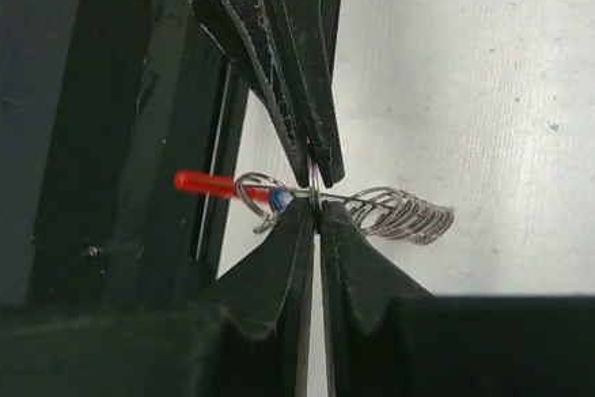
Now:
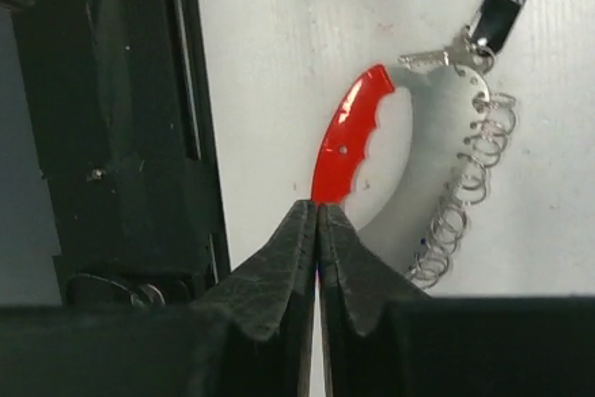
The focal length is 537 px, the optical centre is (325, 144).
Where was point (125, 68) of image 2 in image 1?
[155, 159]
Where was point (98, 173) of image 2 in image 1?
[94, 250]
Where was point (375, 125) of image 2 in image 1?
hidden
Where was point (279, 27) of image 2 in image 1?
hidden
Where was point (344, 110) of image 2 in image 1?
hidden
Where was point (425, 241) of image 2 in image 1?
hidden
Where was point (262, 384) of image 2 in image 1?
on the gripper
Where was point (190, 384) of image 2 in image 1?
on the gripper
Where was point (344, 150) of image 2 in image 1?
hidden
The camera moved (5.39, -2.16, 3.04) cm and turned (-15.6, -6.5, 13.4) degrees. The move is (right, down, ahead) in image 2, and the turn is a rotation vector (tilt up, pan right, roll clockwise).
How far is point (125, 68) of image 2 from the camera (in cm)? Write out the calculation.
Match in image 1: (155, 159)
Lens distortion: small
Corrected for the turn = (155, 159) rotated by (15.6, 6.5, -13.4) degrees = (208, 45)
Disparity in x = 208 - 125 = 83 px
Pixels from centre = 208 - 325 = -117 px
Depth = (focal length * move right - pixels from centre * move ahead) / disparity = (537 * 5.39 - (-117) * 3.04) / 83 = (2894.43 - (-355.68)) / 83 = 3250.11 / 83 = 39.2 cm
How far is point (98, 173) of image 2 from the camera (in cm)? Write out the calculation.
Match in image 1: (94, 250)
Lens distortion: small
Corrected for the turn = (94, 250) rotated by (15.6, 6.5, -13.4) degrees = (180, 143)
Disparity in x = 180 - 98 = 82 px
Pixels from centre = 180 - 325 = -145 px
Depth = (focal length * move right - pixels from centre * move ahead) / disparity = (537 * 5.39 - (-145) * 3.04) / 82 = (2894.43 - (-440.8)) / 82 = 3335.23 / 82 = 40.7 cm
